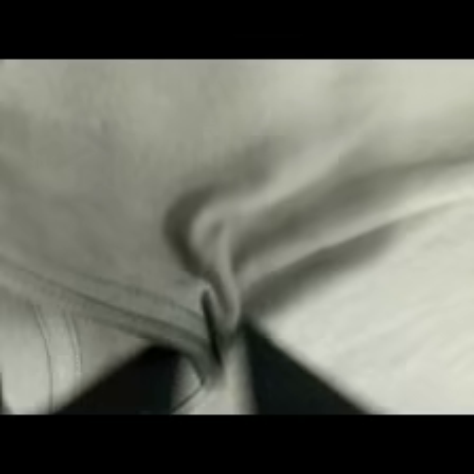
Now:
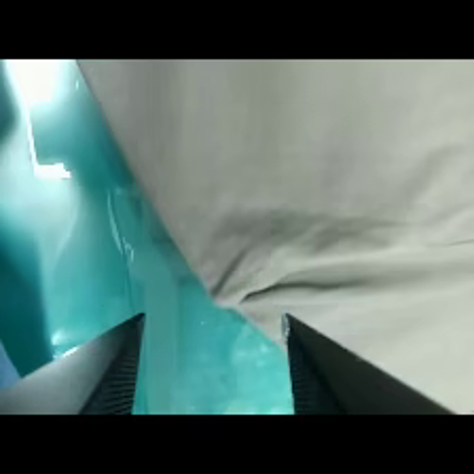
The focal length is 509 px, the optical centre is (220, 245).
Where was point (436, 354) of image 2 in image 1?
out of view
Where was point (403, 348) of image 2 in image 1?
out of view
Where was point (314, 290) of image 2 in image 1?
out of view
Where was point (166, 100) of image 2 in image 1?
out of view
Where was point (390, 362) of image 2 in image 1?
out of view
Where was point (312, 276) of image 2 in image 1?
out of view
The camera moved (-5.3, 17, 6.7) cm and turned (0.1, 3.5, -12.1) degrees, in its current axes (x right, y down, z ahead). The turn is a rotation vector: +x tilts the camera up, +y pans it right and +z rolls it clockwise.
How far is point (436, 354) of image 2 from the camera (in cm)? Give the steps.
Same point in image 1: out of view, so can't triangulate
Estimated depth ≈ 28.0 cm
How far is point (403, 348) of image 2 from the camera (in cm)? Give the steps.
Same point in image 1: out of view, so can't triangulate
Estimated depth ≈ 27.3 cm
